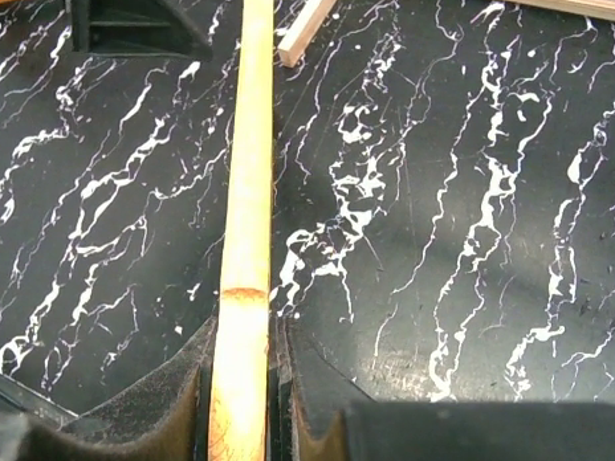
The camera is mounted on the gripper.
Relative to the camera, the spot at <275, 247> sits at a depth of 0.439 m.
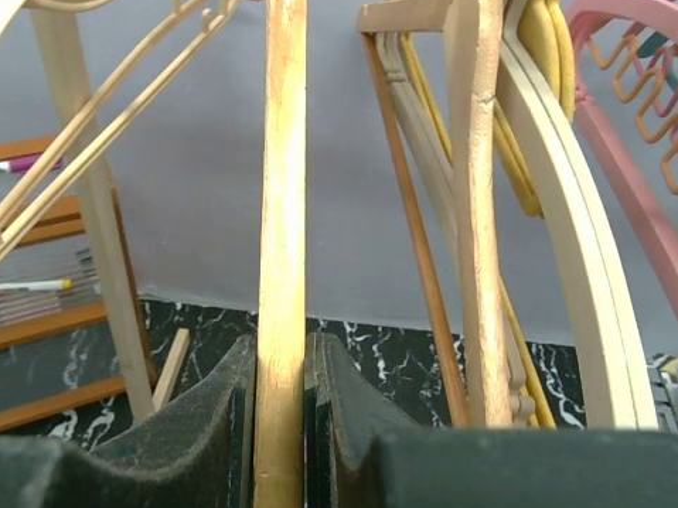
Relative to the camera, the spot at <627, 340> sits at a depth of 0.178 m.
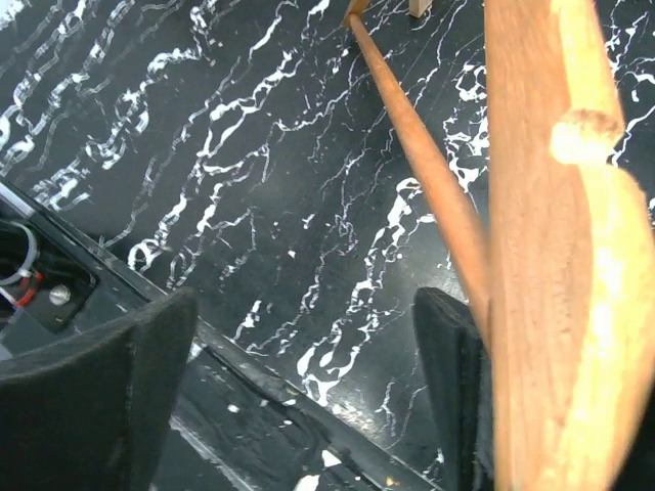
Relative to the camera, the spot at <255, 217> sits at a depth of 0.391 m.
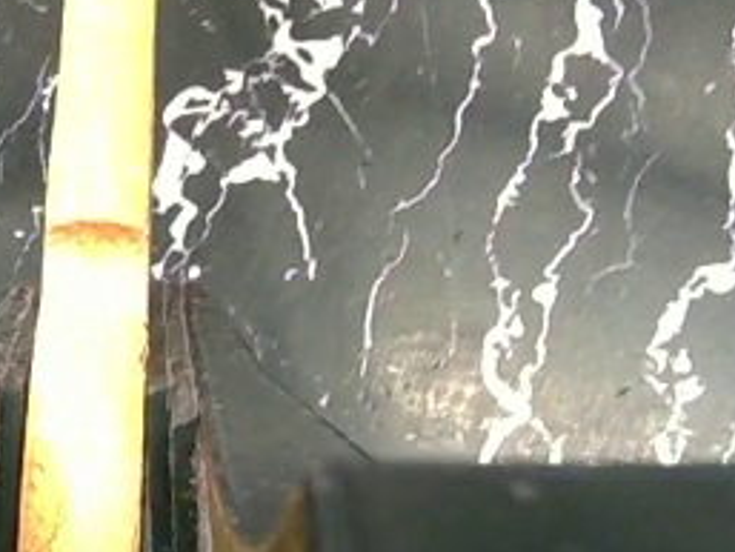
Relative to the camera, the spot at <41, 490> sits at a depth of 0.106 m.
